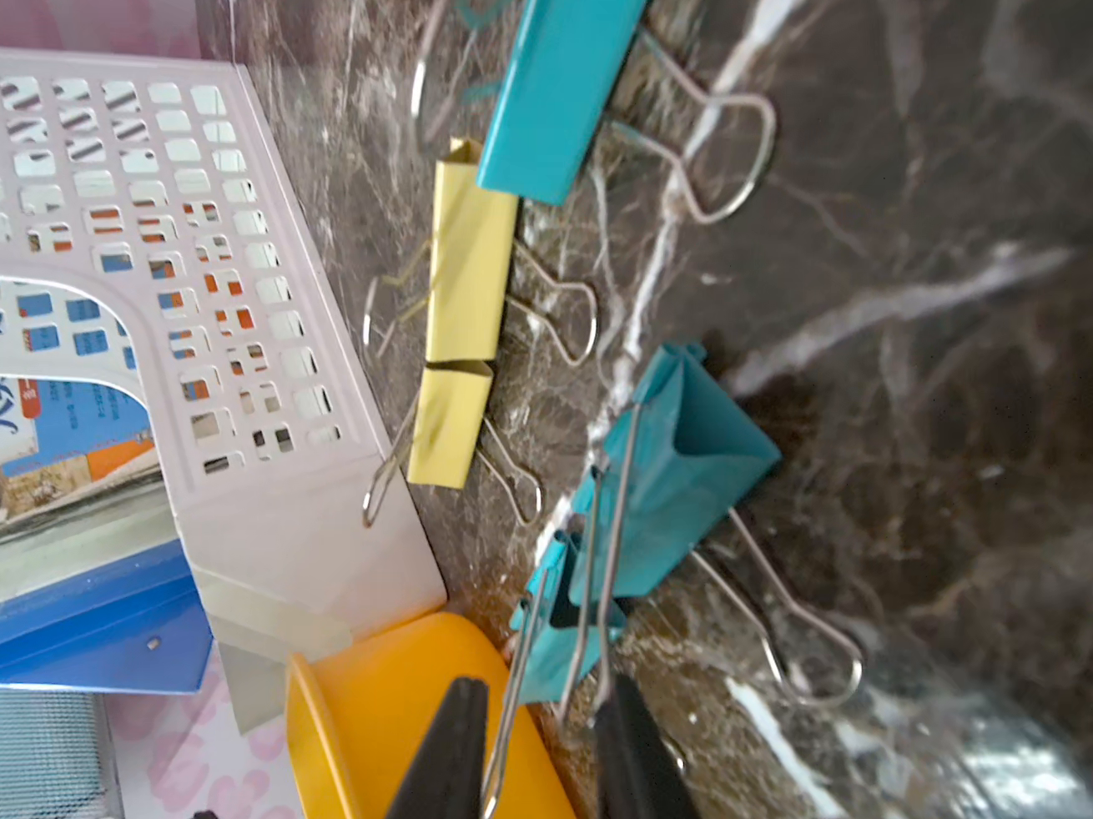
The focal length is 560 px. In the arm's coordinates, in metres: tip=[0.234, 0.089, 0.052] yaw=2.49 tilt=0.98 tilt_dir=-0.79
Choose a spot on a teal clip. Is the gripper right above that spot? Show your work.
Teal clip: pixel (680, 468)
Spot straight below the gripper: (708, 606)
Error right in the picture ~ 0.004 m
Error up in the picture ~ 0.037 m
Picture right, in the arm's axes = (cos(yaw), sin(yaw)) = (cos(2.49), sin(2.49)) = (-0.795, 0.606)
Picture up, in the arm's axes = (-sin(yaw), cos(yaw)) = (-0.606, -0.795)
Move = error right * picture right + error up * picture up = 0.004 * (-0.795, 0.606) + 0.037 * (-0.606, -0.795) = (-0.026, -0.027) m
Goal = tip + move = (0.234, 0.089) + (-0.026, -0.027) = (0.208, 0.062) m
Distance to move = sqrt((-0.026)**2 + (-0.027)**2) = 0.037 m
Lined up (within 0.02 m)? 0.037 >= 0.02, so no
